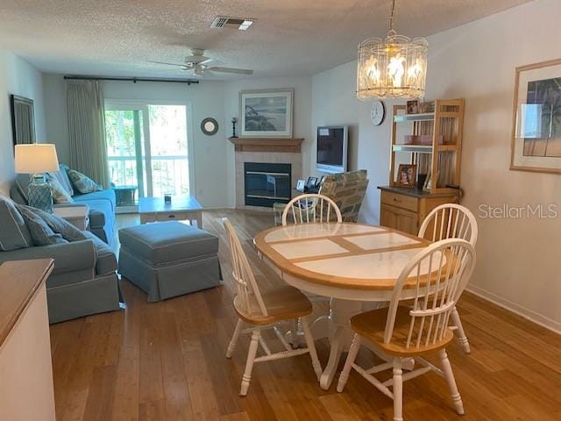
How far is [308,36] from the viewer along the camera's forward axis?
432 cm

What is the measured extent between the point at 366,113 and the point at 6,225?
4.23 metres

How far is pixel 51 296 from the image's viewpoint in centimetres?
311

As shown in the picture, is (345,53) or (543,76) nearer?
(543,76)

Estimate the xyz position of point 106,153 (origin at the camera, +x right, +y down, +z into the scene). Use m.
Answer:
(-3.00, -0.98, 7.37)

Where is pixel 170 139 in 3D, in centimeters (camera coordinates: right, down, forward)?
(-203, -132, 789)

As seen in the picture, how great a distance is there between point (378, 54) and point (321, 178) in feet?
14.1

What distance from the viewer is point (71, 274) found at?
3.17 metres

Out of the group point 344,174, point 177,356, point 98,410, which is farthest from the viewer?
point 344,174

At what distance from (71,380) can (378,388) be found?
1.73m

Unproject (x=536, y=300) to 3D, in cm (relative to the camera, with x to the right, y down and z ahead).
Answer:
(195, 68, 326)

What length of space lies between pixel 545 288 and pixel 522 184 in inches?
31.4

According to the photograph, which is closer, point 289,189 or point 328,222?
point 328,222

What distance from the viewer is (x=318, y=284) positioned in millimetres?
2043

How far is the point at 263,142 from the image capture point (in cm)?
763

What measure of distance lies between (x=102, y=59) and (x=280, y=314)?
471 cm

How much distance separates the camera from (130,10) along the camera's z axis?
343 centimetres

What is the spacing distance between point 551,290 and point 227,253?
10.5 ft

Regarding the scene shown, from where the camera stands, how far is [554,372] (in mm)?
2549

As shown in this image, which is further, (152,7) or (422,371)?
(152,7)

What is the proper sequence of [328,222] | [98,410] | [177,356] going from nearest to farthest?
[98,410] → [177,356] → [328,222]

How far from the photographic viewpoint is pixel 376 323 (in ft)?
7.23

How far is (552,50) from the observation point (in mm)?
3027
